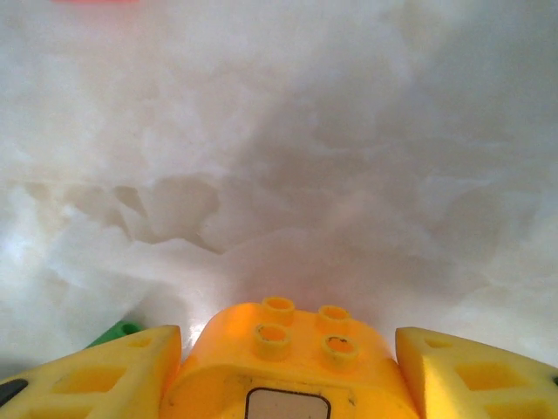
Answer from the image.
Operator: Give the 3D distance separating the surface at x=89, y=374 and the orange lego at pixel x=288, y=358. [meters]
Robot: approx 0.041 m
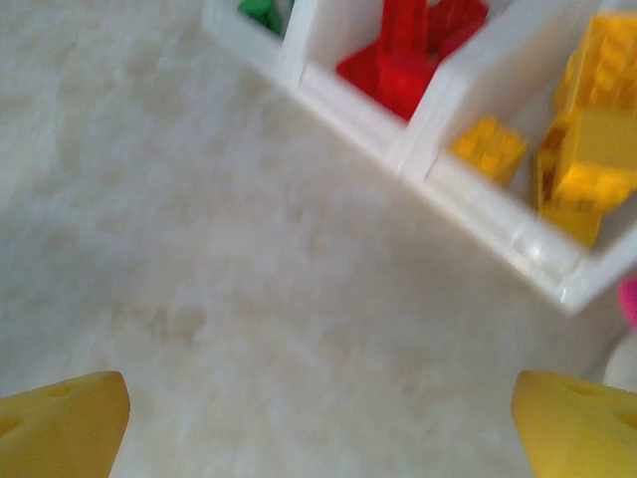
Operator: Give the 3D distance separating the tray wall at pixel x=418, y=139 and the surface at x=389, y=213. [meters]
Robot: approx 0.057 m
